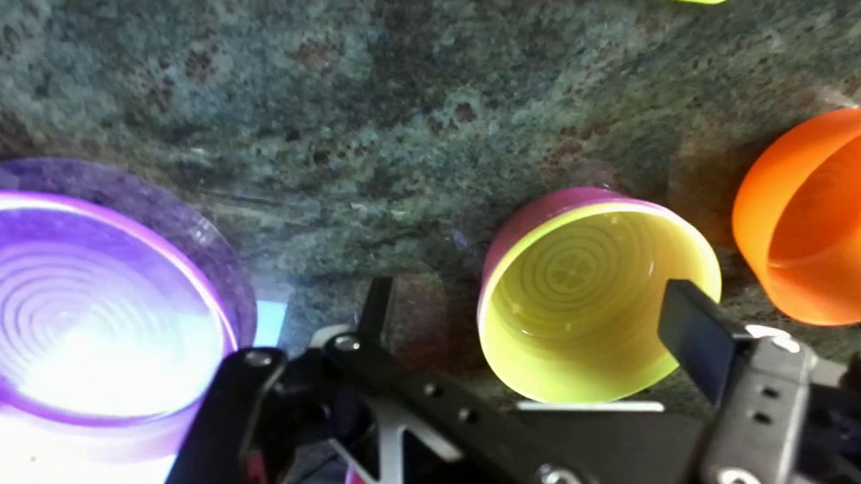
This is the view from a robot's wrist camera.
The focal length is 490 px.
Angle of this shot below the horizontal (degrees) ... 61
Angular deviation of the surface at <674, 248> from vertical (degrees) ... 10
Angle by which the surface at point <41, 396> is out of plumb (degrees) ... 86
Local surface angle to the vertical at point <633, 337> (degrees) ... 19
